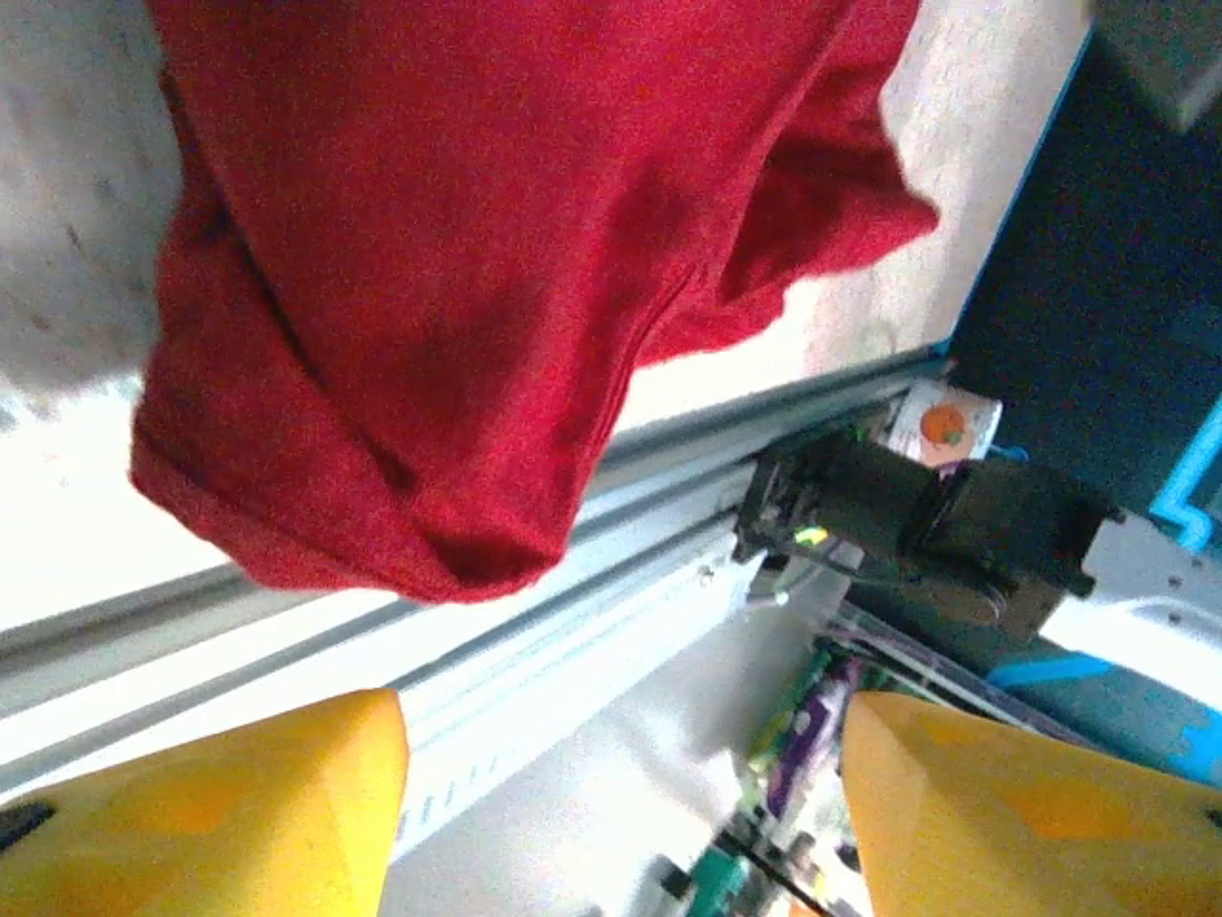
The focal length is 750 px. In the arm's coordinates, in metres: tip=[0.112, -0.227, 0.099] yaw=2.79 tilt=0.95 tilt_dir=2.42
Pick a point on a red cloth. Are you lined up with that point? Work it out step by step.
Red cloth: at (312, 425)
Going straight down, the gripper lands at: (400, 567)
Offset right in the picture ≈ -0.001 m
Offset up in the picture ≈ 0.022 m
Picture right, in the arm's axes = (cos(yaw), sin(yaw)) = (cos(2.79), sin(2.79)) = (-0.939, 0.344)
Picture up, in the arm's axes = (-sin(yaw), cos(yaw)) = (-0.344, -0.939)
Move = offset right * picture right + offset up * picture up = -0.001 * (-0.939, 0.344) + 0.022 * (-0.344, -0.939) = (-0.007, -0.021) m
Goal = tip + move = (0.112, -0.227) + (-0.007, -0.021) = (0.105, -0.248) m
Distance to move = sqrt((-0.007)^2 + (-0.021)^2) = 0.022 m
Lined up (within 0.02 m)? 0.022 >= 0.02, so no
